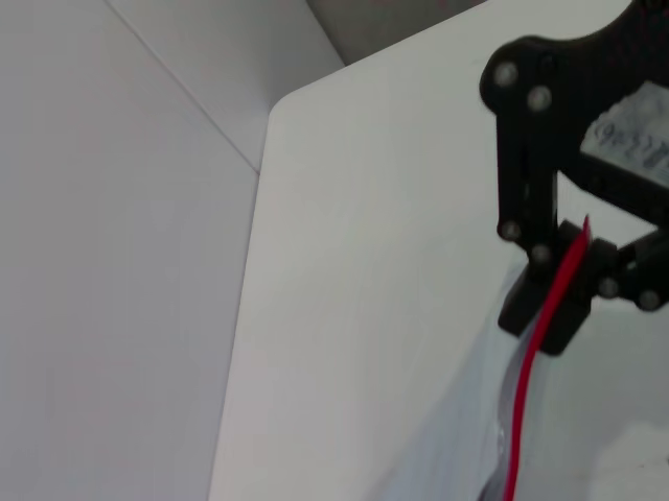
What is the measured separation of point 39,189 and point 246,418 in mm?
219

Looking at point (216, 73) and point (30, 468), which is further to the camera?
point (216, 73)

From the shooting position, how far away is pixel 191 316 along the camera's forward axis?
0.497 m

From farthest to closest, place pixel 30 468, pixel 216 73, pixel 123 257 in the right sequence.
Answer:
pixel 216 73 → pixel 123 257 → pixel 30 468

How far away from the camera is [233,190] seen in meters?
0.596

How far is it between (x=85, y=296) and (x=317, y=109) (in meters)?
0.348

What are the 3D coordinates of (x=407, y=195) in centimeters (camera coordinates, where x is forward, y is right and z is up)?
(52.4, 6.6, 4.8)

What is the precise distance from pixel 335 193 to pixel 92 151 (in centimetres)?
21.4

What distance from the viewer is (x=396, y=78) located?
0.622 meters

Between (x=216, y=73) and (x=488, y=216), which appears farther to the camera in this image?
(x=216, y=73)

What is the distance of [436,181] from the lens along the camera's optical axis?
0.515 metres

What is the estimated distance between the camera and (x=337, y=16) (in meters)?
0.825

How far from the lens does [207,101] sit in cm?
59.2

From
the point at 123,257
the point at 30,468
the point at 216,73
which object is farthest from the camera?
the point at 216,73

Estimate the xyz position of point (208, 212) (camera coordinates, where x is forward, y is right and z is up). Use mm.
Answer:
(552, -103, 36)

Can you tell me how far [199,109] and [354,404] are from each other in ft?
0.998

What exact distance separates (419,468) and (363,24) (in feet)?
2.001

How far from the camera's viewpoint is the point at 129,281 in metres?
0.446

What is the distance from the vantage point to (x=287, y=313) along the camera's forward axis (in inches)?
20.53

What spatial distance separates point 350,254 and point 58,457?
0.260 m

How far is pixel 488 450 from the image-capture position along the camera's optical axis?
37.0cm

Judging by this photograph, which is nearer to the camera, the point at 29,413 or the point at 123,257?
the point at 29,413

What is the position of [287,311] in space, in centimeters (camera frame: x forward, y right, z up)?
(52.3, -3.3, -4.8)
